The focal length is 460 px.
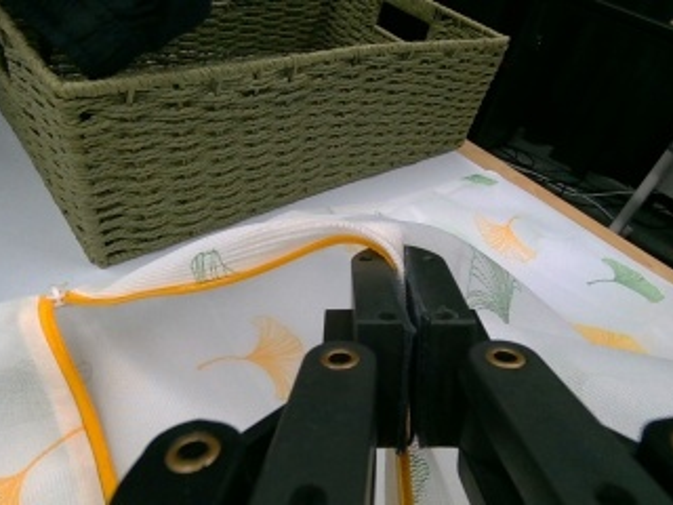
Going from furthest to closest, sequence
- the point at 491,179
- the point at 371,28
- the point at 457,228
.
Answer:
the point at 371,28, the point at 491,179, the point at 457,228

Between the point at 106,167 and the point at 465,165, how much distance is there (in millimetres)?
344

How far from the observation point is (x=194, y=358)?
0.820 ft

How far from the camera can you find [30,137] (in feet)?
1.020

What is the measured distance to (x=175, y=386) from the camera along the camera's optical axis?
23.6 centimetres

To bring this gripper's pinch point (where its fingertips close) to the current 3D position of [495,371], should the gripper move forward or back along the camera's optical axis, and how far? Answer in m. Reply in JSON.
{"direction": "back", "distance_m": 0.045}

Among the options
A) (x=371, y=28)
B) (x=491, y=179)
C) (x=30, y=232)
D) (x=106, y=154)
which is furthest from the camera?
(x=371, y=28)

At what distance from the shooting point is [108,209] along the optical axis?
0.266 m

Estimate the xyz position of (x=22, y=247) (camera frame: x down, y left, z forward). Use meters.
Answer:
(-0.003, 0.195, 0.290)

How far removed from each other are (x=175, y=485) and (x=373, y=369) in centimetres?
3.0

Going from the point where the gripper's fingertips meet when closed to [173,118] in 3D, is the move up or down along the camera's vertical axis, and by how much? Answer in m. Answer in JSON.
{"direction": "up", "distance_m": 0.080}

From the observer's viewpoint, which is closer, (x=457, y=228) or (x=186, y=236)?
(x=186, y=236)

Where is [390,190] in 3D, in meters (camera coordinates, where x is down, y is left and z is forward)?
(-0.056, -0.049, 0.410)

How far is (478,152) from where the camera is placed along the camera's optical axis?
20.57 inches

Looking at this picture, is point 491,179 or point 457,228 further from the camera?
point 491,179

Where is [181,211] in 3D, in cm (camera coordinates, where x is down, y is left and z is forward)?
(-2.6, 9.9, 29.8)

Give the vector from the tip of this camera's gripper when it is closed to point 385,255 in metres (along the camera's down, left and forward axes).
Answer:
(-0.006, 0.001, 0.002)

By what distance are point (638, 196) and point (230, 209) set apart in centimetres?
168.5

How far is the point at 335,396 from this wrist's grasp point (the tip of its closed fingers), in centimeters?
5.3

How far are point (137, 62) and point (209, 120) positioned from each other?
0.275m

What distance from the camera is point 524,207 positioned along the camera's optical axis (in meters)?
0.417

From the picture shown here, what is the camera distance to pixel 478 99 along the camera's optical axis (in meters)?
0.451

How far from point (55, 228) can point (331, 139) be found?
0.656ft

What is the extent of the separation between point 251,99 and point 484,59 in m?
0.247

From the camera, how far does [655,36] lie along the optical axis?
940mm

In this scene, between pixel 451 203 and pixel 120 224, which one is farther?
pixel 451 203

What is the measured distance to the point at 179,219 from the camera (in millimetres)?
302
